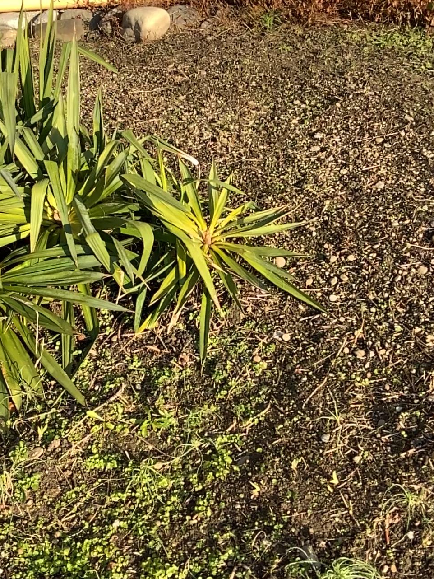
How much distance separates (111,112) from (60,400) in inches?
80.4

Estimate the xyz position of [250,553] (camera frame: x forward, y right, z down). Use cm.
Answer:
(152, 7, 55)

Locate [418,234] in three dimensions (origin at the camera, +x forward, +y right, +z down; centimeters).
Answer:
(246, 70, -19)

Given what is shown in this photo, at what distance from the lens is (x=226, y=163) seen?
3.03m

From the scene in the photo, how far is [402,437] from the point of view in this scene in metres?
1.72

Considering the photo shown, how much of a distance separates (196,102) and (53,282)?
185 centimetres

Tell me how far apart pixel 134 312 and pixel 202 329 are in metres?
0.21

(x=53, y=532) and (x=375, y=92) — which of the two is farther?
(x=375, y=92)

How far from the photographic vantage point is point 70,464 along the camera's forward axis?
176cm

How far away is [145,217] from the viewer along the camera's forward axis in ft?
7.82

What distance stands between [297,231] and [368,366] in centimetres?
75

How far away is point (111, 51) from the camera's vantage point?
4604 mm

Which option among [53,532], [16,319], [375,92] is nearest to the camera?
[53,532]

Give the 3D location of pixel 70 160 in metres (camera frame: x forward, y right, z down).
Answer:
(2.21, -0.45, -0.40)

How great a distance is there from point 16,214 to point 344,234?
3.63 ft

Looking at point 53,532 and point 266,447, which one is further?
point 266,447

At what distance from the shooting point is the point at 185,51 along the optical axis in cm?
450

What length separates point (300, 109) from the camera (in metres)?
3.53

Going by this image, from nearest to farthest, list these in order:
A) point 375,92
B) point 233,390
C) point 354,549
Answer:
point 354,549
point 233,390
point 375,92

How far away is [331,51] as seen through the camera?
435 cm

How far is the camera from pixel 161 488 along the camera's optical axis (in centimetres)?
169

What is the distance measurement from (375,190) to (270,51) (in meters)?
2.00
